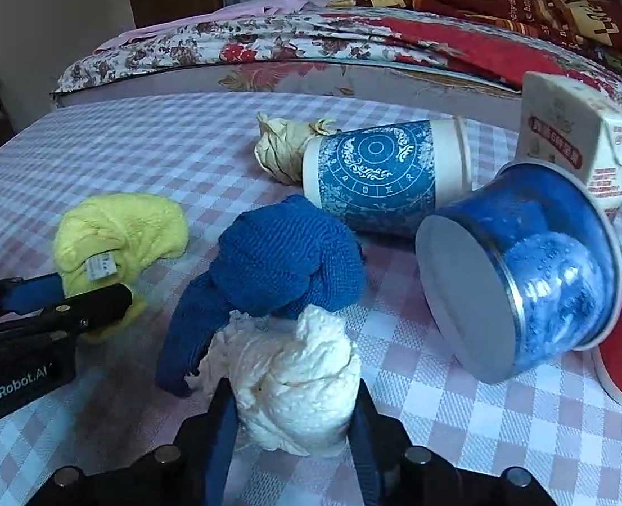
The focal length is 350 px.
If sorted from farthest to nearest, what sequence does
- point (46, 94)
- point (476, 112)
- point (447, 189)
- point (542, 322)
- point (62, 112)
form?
point (46, 94) → point (62, 112) → point (476, 112) → point (447, 189) → point (542, 322)

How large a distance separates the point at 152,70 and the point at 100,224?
0.531m

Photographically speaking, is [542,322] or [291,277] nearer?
[542,322]

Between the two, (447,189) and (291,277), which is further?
(447,189)

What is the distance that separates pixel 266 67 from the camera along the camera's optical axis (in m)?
0.470

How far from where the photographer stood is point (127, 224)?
0.168 meters

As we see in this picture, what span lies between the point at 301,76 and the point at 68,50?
244.3cm

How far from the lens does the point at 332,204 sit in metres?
0.178

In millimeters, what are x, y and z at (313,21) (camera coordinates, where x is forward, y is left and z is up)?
(445, -10, 358)

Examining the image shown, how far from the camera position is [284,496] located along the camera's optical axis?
0.330 feet

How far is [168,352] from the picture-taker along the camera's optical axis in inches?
5.19

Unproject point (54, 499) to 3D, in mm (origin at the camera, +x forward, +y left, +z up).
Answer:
(46, 57, -53)

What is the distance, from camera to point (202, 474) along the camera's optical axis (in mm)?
66

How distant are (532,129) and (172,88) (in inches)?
23.22

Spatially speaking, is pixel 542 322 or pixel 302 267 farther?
pixel 302 267

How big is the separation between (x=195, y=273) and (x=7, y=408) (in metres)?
0.128

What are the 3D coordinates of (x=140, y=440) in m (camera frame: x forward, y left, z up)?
(0.117, 0.072, -0.078)

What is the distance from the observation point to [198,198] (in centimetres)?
24.8

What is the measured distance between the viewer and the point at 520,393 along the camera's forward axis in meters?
0.121

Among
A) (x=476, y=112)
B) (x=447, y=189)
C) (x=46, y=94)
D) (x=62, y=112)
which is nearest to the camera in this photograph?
(x=447, y=189)

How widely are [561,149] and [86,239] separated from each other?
22.3 cm

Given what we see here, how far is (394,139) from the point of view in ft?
0.537

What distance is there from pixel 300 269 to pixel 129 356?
0.100 metres
